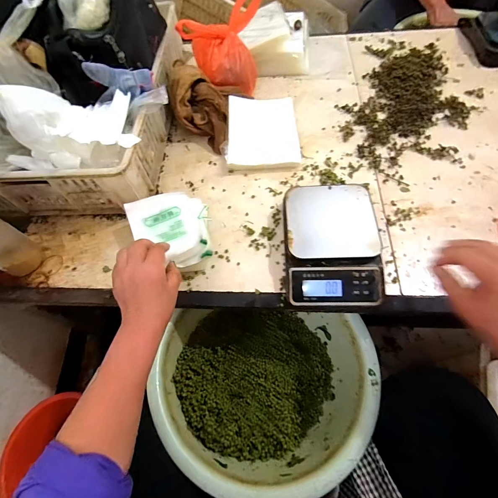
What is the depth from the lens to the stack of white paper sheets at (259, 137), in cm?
62.5
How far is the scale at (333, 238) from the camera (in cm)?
47.4
